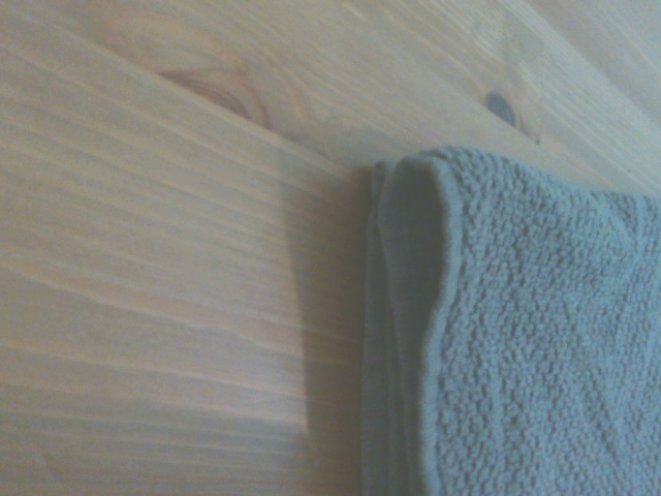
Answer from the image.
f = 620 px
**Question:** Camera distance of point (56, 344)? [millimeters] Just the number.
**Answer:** 122

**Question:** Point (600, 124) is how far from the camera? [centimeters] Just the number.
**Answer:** 29.4

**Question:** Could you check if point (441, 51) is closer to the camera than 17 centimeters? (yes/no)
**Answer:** No.

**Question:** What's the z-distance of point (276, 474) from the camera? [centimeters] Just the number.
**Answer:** 15.3

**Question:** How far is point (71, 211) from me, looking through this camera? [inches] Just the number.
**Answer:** 5.0

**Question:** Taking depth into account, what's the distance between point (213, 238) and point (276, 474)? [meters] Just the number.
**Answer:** 0.060

